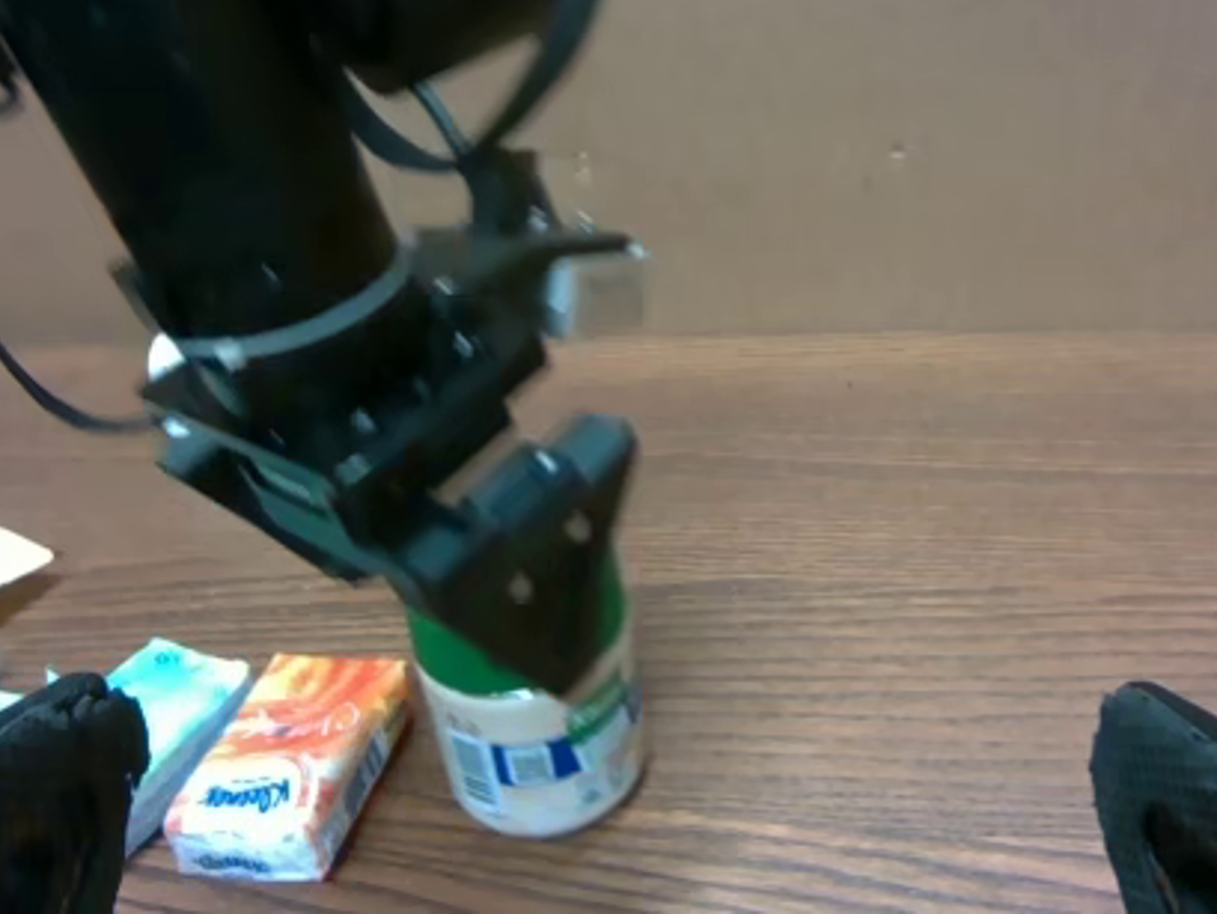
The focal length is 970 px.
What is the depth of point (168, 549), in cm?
47.4
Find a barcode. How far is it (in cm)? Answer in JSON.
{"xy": [468, 751], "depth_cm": 28.3}
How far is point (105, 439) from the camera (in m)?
0.593
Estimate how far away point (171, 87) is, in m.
0.181
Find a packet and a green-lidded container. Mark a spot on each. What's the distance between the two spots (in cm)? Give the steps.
Packet: at (269, 805), depth ≈ 29.0 cm
Green-lidded container: at (540, 751), depth ≈ 27.8 cm
Difference in the image plane ≈ 8.6 cm
Depth difference = 29.0 − 27.8 = 1.2 cm
Distance = √(difference in the image plane² + depth difference²) = √(8.6² + 1.2²) = 8.7 cm
